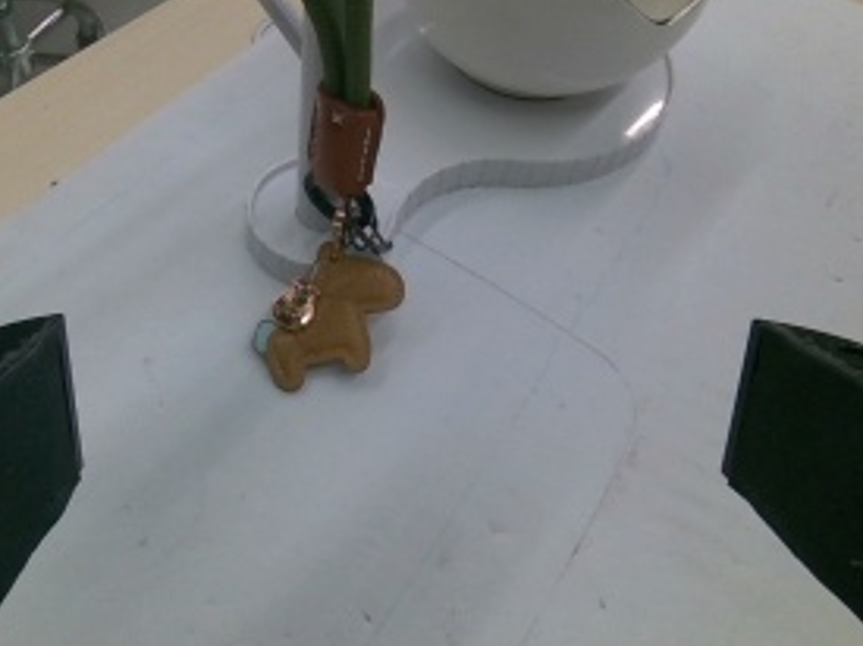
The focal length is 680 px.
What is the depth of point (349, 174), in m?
0.212
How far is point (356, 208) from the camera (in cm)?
23.1
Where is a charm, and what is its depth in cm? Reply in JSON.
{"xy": [334, 321], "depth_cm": 24.0}
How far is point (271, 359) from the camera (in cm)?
23.9
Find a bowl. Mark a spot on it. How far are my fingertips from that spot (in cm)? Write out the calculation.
Where the fingertips would meet: at (391, 352), depth ≈ 11.4 cm
Bowl: at (557, 10), depth ≈ 24.9 cm
Ahead = object depth - fingertip depth = 24.9 - 11.4 = 13.5 cm
Right of the fingertips ≈ 7.2 cm
Down from the fingertips ≈ -11.6 cm
Total distance = √(ahead² + right² + down²) = √(13.5² + 7.2² + (-11.6)²) = 19.2 cm
